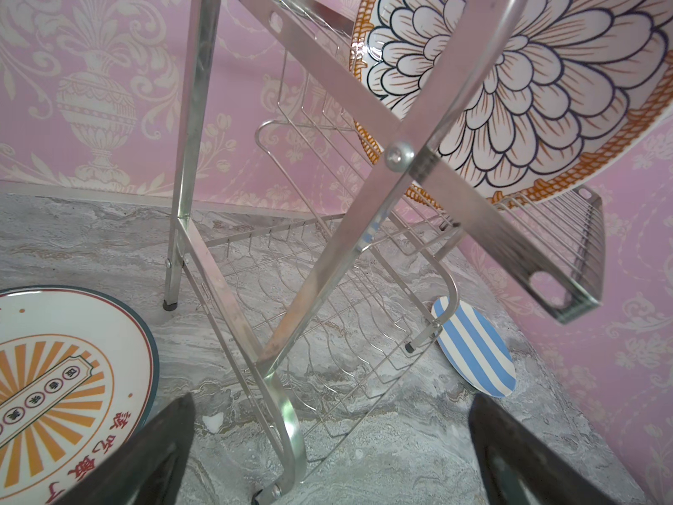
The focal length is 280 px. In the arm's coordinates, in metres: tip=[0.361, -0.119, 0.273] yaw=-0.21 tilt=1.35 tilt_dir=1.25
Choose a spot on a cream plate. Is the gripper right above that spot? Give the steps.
Cream plate: pixel (44, 356)
Where the gripper would land: below the picture
Error right in the picture ≈ -0.179 m
Error up in the picture ≈ 0.101 m
Picture right, in the arm's axes = (cos(yaw), sin(yaw)) = (cos(-0.21), sin(-0.21)) = (0.978, -0.208)
Picture up, in the arm's axes = (-sin(yaw), cos(yaw)) = (0.208, 0.978)
Move = error right × picture right + error up × picture up = -0.179 × (0.978, -0.208) + 0.101 × (0.208, 0.978) = (-0.154, 0.136) m
Target = tip + move = (0.361, -0.119) + (-0.154, 0.136) = (0.207, 0.017) m
Length of the move = √((-0.154)² + 0.136²) = 0.205 m
Lined up (within 0.02 m)? 0.205 ≥ 0.02, so no
